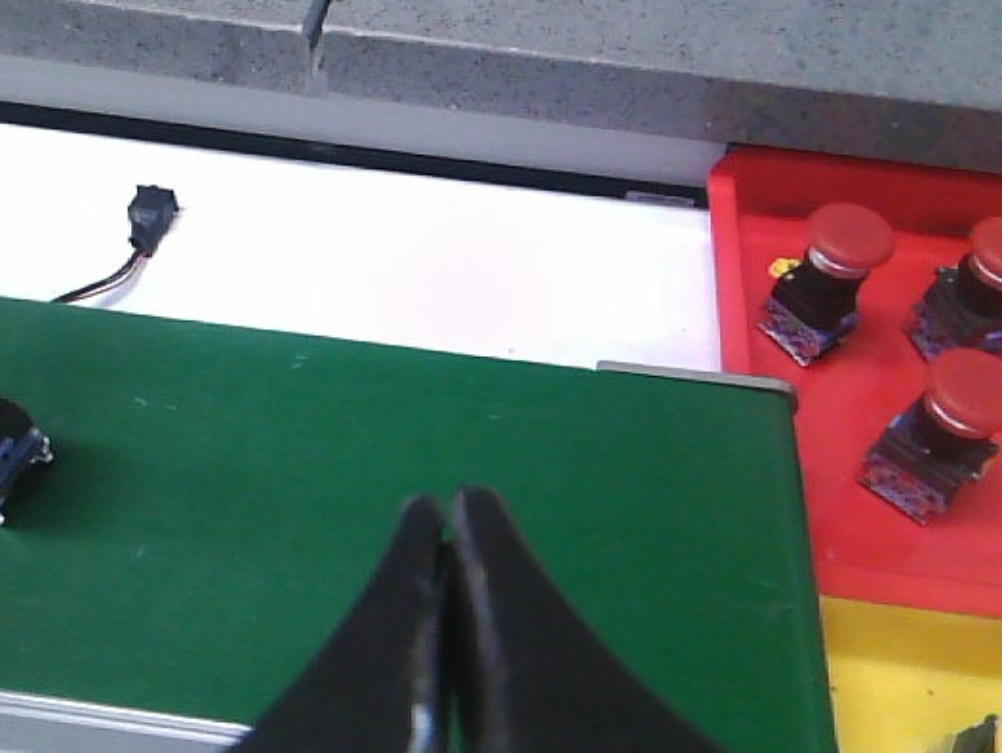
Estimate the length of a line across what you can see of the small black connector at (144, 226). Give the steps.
Actual size ≈ 3.6 cm
Opposite edges: (134, 247), (162, 189)
Size in pixels = √((162 - 134)² + (247 - 189)²) = 64 px
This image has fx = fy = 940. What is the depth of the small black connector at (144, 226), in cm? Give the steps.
Depth = focal length × actual size / size in pixels = 940 × 3.6 / 64 = 52.9 cm
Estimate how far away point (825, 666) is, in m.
0.303
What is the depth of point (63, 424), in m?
0.343
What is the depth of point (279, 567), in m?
0.313
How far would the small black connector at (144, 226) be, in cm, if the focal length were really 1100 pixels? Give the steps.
Depth = focal length × actual size / size in pixels = 1100 × 3.6 / 64 = 61.9 cm
